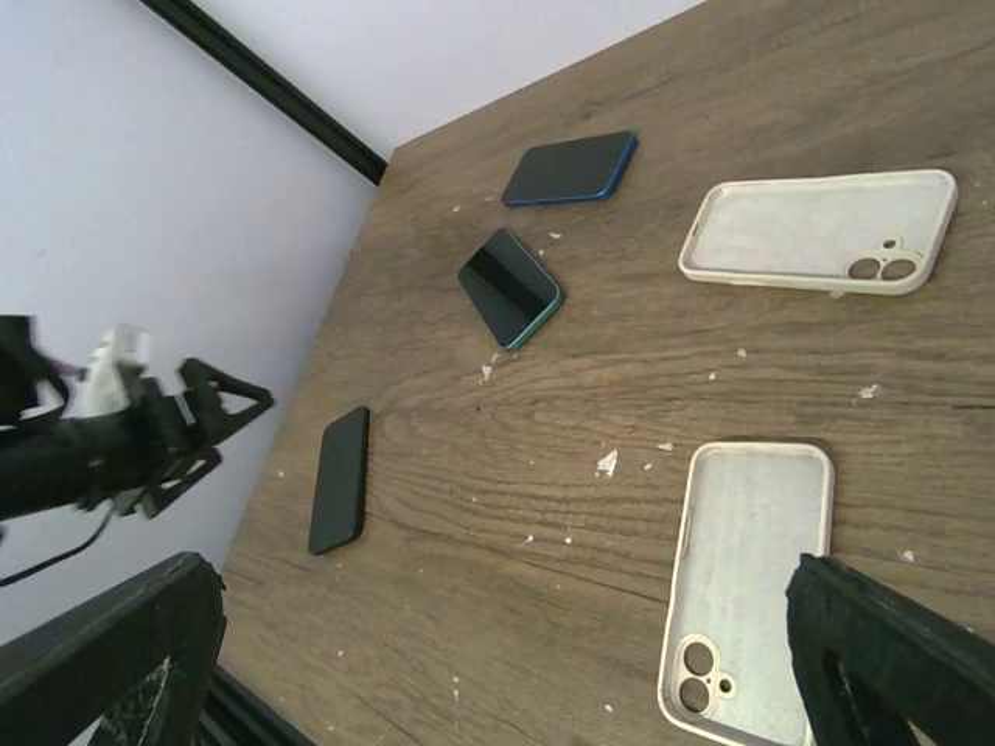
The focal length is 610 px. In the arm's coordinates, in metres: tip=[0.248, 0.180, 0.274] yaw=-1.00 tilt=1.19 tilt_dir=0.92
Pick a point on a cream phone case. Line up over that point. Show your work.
Cream phone case: pixel (865, 232)
Going straight down, the gripper lands at: (903, 726)
Gap right in the picture ~ 0.068 m, ignoring height (the point only appears left of the landing spot because of the viewpoint)
Gap up in the picture ~ 0.247 m
Picture right, in the arm's axes = (cos(yaw), sin(yaw)) = (cos(-1.00), sin(-1.00)) = (0.540, -0.841)
Picture up, in the arm's axes = (-sin(yaw), cos(yaw)) = (0.841, 0.540)
Move = gap right * picture right + gap up * picture up = 0.068 * (0.540, -0.841) + 0.247 * (0.841, 0.540) = (0.244, 0.076) m
New position = tip + move = (0.248, 0.180) + (0.244, 0.076) = (0.492, 0.256) m
Distance to move = sqrt(0.244**2 + 0.076**2) = 0.256 m
Lined up already (within 0.02 m)? 0.256 >= 0.02, so no
